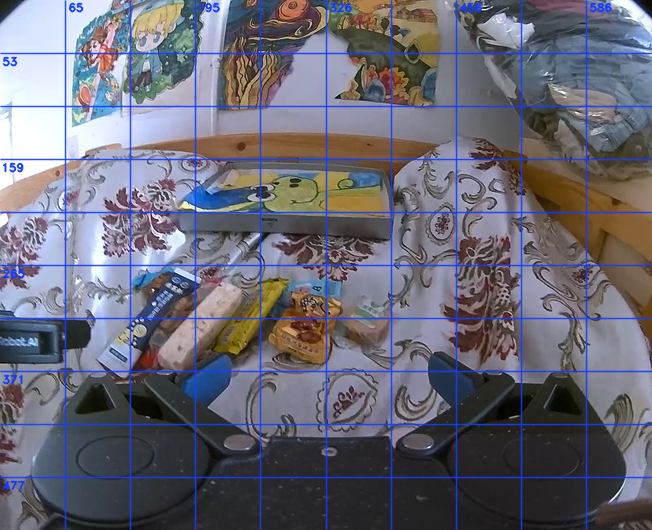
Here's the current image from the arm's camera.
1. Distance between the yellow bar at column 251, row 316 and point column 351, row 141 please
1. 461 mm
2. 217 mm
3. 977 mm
1
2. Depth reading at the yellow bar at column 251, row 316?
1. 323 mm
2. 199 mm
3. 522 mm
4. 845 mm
1
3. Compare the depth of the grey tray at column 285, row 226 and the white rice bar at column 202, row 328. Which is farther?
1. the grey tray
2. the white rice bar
1
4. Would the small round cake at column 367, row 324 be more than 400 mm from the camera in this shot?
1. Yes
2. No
2
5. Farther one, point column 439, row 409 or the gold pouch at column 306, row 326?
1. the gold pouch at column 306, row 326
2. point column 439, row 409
1
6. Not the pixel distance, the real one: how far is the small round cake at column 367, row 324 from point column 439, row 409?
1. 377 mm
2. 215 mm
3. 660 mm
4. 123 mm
4
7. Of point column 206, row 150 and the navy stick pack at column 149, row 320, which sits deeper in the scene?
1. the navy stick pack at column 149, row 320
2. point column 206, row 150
2
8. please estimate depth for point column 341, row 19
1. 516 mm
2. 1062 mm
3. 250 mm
1
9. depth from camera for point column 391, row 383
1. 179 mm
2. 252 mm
2
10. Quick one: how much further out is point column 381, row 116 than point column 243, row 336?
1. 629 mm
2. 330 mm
2
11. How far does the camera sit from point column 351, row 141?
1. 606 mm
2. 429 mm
1
